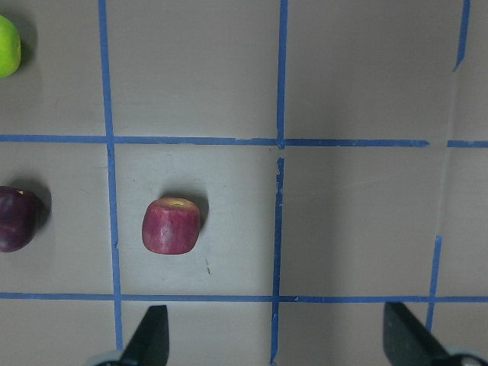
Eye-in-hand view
Query: Which direction, right or left, would a robot push the red apple at (x=172, y=226) to get it to the maroon apple at (x=15, y=219)?
[1] left
[2] right
Result: [1]
Query: Does the red apple at (x=172, y=226) have a width larger than 3 cm?
[1] Yes
[2] No
Result: [1]
